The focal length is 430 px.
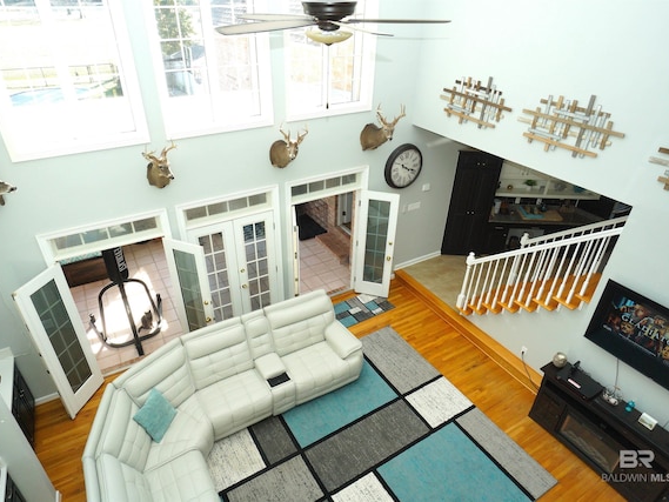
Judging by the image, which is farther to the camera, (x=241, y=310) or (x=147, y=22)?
(x=241, y=310)

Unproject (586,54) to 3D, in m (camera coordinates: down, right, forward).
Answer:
(-1.86, 2.38, 4.15)

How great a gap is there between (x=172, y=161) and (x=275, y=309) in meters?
2.15

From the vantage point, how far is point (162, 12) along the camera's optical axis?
173 inches

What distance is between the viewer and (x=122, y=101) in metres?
4.56

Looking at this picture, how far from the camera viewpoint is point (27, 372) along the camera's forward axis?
5.07 meters

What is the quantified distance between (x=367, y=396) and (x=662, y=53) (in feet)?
14.8

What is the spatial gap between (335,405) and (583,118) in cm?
413

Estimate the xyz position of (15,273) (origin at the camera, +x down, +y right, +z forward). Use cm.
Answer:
(24, -346, 456)

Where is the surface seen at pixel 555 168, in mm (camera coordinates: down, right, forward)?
(-885, 2376, 4697)

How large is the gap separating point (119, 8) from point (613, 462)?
670cm

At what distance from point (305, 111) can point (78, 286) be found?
5.20 meters

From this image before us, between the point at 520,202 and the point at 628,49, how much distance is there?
14.7 feet

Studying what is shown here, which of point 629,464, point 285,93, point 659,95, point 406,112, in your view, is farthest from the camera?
point 406,112

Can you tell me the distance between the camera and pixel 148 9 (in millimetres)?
4191

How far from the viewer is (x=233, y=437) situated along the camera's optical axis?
4847 millimetres

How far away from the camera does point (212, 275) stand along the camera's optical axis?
5.98 m

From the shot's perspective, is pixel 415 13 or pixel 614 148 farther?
pixel 415 13

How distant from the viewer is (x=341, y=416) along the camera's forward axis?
513 cm

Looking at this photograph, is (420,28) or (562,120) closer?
(562,120)

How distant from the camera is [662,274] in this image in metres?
3.95

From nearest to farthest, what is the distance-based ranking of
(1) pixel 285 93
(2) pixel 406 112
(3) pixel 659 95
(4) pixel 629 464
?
(3) pixel 659 95, (4) pixel 629 464, (1) pixel 285 93, (2) pixel 406 112

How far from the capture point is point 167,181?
4.81m
